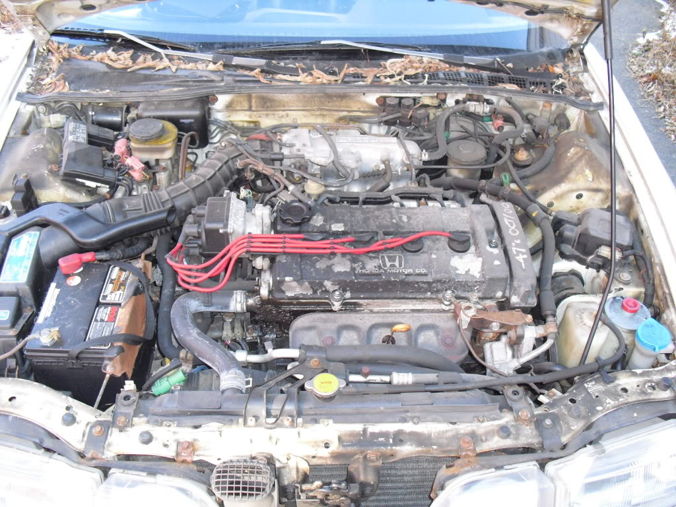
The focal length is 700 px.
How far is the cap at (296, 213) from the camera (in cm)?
129.0
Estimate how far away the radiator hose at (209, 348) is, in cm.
113.5
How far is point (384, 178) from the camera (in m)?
1.507
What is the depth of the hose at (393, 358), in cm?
132.1
